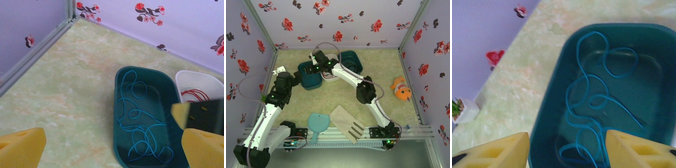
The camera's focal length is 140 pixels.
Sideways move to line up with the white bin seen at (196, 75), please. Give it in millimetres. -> Close to 250mm right.
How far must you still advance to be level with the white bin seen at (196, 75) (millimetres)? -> 311mm ahead.
